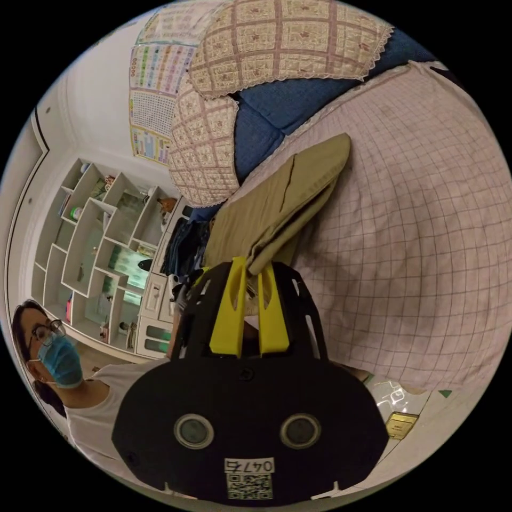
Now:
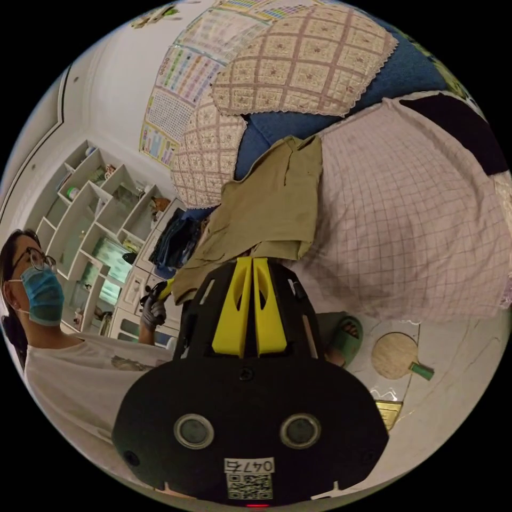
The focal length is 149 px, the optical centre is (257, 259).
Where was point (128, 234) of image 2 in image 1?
[140, 242]
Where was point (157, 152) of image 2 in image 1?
[153, 153]
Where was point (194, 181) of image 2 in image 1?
[194, 179]
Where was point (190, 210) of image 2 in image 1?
[197, 209]
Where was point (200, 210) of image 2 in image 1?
[206, 209]
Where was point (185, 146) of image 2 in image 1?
[176, 143]
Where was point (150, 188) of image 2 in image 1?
[153, 191]
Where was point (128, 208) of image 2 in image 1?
[137, 213]
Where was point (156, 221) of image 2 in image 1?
[165, 223]
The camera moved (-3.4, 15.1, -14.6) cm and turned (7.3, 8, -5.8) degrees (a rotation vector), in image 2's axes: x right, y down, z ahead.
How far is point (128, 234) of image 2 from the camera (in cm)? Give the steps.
Match in image 1: (140, 242)
Lens distortion: too large to triangulate
Estimated depth ≈ 178.4 cm
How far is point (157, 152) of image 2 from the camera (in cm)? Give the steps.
Match in image 1: (153, 153)
Lens distortion: too large to triangulate
Estimated depth ≈ 166.2 cm
